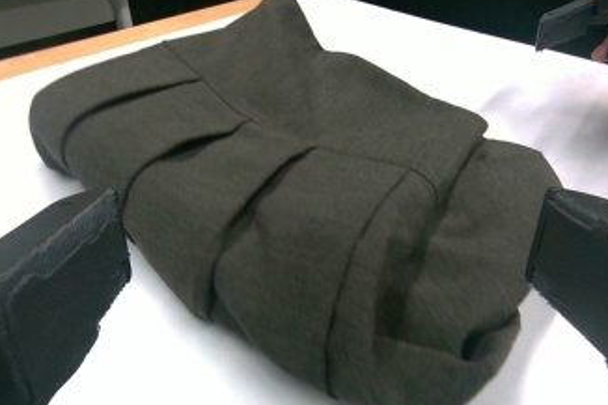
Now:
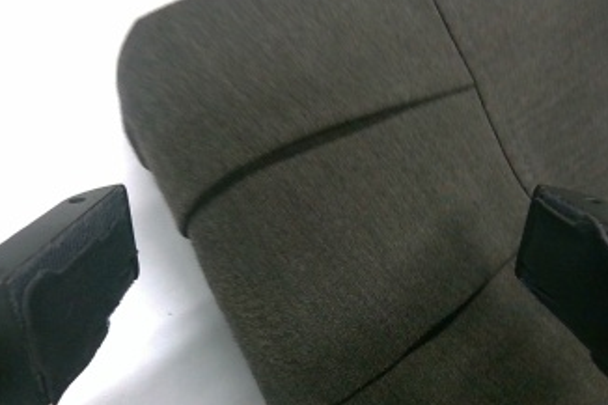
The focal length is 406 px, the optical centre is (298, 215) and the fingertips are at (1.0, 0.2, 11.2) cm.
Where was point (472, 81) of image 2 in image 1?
[199, 78]
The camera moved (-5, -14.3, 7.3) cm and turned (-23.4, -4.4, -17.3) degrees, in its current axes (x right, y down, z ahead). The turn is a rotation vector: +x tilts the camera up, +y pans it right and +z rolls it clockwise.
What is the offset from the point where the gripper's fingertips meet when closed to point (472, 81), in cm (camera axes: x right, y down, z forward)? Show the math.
In image 1: (199, 78)
Lens distortion: small
With the camera's turn undone = (199, 78) rotated by (23.4, 4.4, 17.3) degrees = (295, -173)
Parallax in y = -173 - 81 = -254 px
Pixels from centre = -173 - 215 = -388 px
Depth = (focal length * move down - pixels from centre * move ahead) / parallax = (406 * (-14.3) - (-388) * 7.3) / (-254) = (-5805.8 - (-2832.4)) / (-254) = -2973.4 / (-254) = 11.7 cm
Right of the camera = (x - centre x) * depth / focal length = (472 - 298) * 11.7 / 406 = 5.0 cm
Down from the camera = (y - centre y) * depth / focal length = (81 - 215) * 11.7 / 406 = -3.9 cm
Offset = (right, down, depth) - fingertips = (5.0, -3.9, 11.7) - (1.0, 0.2, 11.2) = (4.0, -4.1, 0.5) cm
Would closing now pinch that exact spot? no
